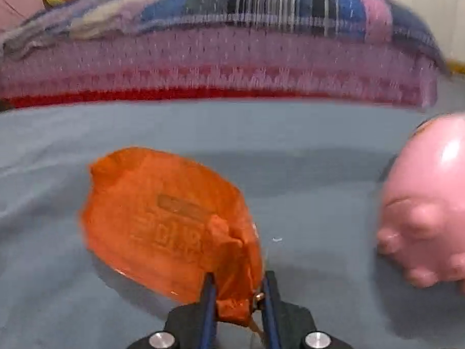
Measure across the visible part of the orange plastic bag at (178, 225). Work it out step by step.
Real span ≈ 6.3 cm
Edge pixels: (151, 288), (205, 167)
Apparent span = √((205 - 151)² + (288 - 167)²) = 133 px
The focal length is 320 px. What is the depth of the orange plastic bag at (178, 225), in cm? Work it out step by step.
Depth = focal length × real span / apparent span = 320 × 6.3 / 133 = 15.2 cm
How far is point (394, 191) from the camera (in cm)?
14.7
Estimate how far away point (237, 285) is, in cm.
11.8
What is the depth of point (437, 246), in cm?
12.6
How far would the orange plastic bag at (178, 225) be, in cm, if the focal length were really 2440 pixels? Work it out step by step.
Depth = focal length × real span / apparent span = 2440 × 6.3 / 133 = 115.6 cm
